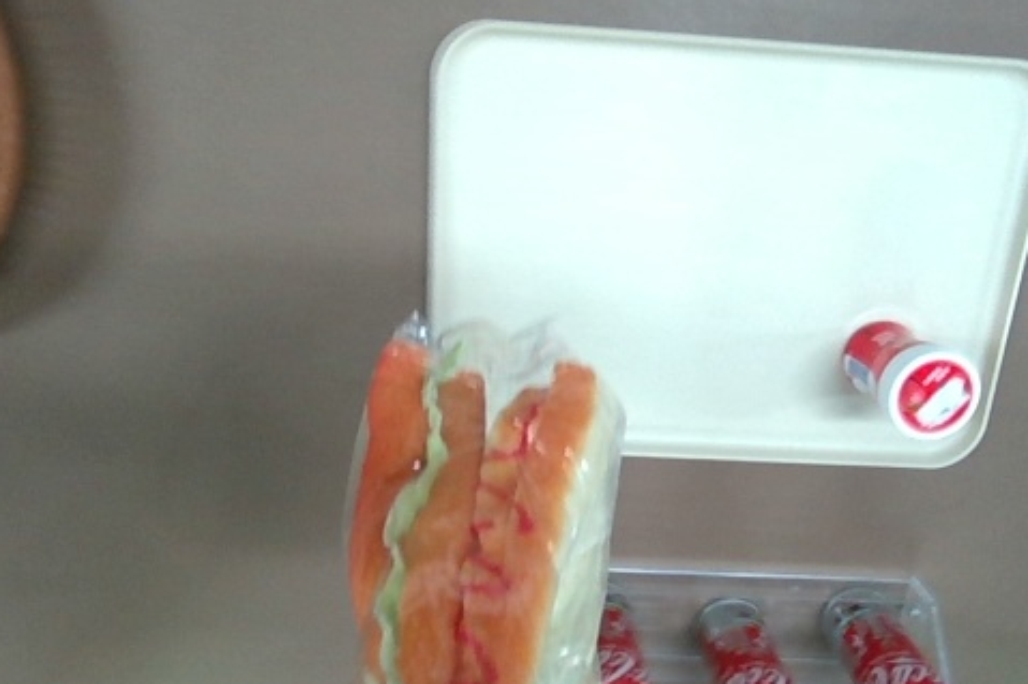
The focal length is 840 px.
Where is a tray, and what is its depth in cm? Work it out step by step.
Location: (709, 202)
Edge pixels: (432, 228), (1020, 272)
Size in pixels = √((1020 − 432)² + (272 − 228)²) = 590 px
Real size ≈ 37.8 cm
Distance from the camera = focal length × real size ÷ size in pixels = 840 × 37.8 ÷ 590 = 53.8 cm
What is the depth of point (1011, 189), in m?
0.52
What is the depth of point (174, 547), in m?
0.58
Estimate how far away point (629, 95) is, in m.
0.49
